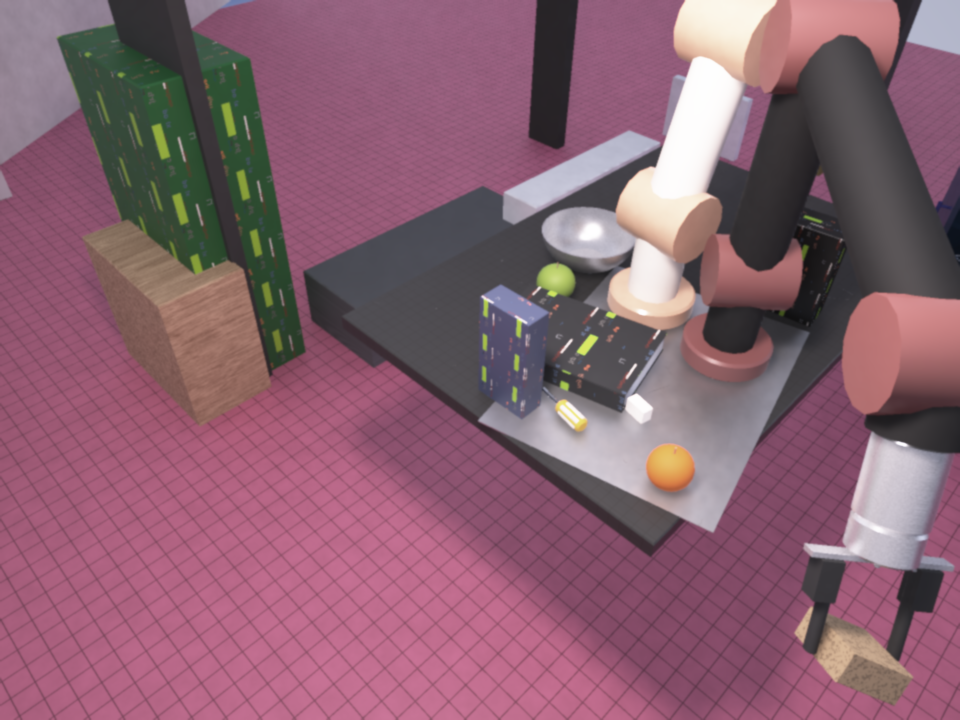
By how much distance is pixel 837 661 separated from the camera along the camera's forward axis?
64.4 centimetres

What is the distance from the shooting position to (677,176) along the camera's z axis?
105.2 cm

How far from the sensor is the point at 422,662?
156.7 cm

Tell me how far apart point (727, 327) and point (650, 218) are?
195 mm

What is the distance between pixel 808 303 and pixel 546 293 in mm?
420

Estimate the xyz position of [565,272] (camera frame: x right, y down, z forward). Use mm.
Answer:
(141, -144, 1210)

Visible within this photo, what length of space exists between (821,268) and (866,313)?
0.557 metres

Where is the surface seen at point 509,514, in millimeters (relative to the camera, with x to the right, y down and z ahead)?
(75, 390, 1857)

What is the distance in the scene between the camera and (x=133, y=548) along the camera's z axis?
1767mm

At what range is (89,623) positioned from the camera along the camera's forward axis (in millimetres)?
1622

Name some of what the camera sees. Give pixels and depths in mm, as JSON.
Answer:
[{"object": "block", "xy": [639, 408], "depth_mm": 1022}, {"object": "box", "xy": [857, 660], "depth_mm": 632}]

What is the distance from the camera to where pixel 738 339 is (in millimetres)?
1074

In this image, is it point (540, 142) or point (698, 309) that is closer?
point (698, 309)

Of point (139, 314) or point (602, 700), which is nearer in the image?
point (602, 700)

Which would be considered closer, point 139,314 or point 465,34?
point 139,314

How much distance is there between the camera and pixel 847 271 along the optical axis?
4.342 ft

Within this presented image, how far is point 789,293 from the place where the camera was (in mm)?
1000

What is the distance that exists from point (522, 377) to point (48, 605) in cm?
133.5
